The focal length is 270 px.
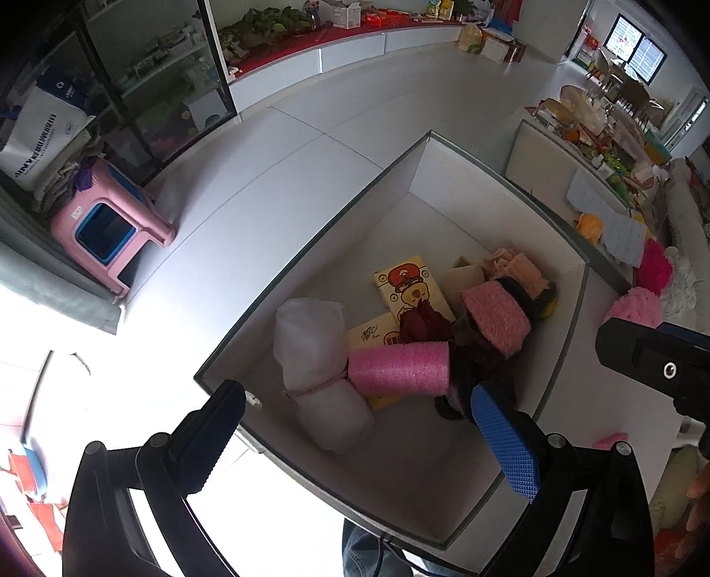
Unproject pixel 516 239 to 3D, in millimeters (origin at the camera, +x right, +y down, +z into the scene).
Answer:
(173, -69, 257)

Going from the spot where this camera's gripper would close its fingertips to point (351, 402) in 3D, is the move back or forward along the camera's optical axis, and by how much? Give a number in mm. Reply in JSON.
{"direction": "forward", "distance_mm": 70}

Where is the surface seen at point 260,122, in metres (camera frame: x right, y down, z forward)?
(-0.470, -0.884, 1.073)

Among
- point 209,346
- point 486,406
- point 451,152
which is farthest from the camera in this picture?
point 209,346

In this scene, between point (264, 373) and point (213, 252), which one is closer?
point (264, 373)

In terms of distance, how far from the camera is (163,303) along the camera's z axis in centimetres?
81.3

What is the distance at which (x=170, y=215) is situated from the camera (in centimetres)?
91.3

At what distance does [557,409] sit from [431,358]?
0.22 m

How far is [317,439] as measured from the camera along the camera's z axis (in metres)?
0.20

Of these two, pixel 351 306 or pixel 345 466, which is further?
pixel 351 306

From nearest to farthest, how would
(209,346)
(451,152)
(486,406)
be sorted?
(486,406), (451,152), (209,346)

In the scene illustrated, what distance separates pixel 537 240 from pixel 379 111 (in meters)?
1.25

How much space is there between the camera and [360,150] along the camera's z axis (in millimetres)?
1031

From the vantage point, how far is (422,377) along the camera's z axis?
0.600ft

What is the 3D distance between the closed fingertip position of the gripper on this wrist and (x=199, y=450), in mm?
82

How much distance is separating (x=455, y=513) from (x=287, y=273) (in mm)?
214

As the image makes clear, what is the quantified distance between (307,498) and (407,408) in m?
0.71

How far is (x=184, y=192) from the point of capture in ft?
3.10

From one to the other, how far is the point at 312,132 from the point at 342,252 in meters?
1.09

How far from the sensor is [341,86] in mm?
1180

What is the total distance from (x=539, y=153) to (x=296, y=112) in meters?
1.19

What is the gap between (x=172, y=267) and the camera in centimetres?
85.1

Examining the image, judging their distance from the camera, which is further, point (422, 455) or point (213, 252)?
point (213, 252)

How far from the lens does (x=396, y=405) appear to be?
0.24 meters

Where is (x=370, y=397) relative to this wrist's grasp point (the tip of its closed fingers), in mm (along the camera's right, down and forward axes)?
(12, 44, 90)

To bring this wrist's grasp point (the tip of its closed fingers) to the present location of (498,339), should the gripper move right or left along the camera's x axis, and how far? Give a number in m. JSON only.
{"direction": "right", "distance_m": 0.117}

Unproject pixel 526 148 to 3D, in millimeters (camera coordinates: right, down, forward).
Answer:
(291, -264, 350)
